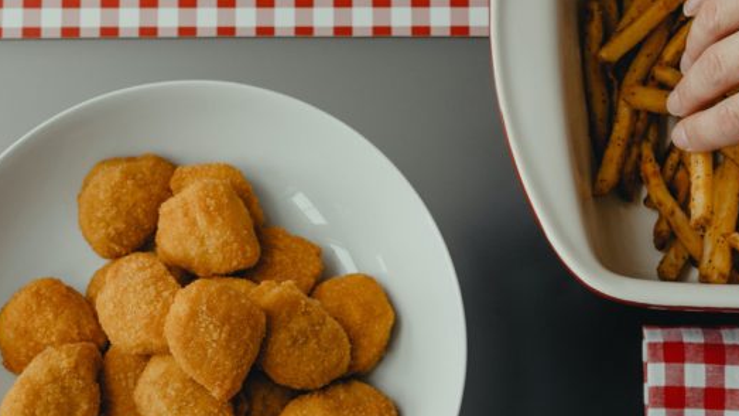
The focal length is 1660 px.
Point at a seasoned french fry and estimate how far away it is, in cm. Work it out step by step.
Pixel: (595, 75)
Edge pixels: (591, 0), (599, 152)
Size in pixels = sqrt((599 - 591)^2 + (152 - 0)^2) = 152 px
Real size ≈ 6.7 cm
Distance = focal length * real size / size in pixels = 1660 * 6.7 / 152 = 73.2 cm
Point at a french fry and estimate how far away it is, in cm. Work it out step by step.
Pixel: (626, 116)
Edge pixels: (599, 194), (657, 27)
Size in pixels = sqrt((657 - 599)^2 + (194 - 27)^2) = 177 px
Real size ≈ 7.7 cm
Distance = focal length * real size / size in pixels = 1660 * 7.7 / 177 = 72.2 cm
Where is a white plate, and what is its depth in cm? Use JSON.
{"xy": [50, 242], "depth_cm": 76.3}
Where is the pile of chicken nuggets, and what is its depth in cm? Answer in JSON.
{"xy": [192, 364], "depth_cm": 70.1}
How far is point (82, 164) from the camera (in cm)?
75.8
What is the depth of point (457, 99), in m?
0.80
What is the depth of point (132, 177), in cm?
74.2
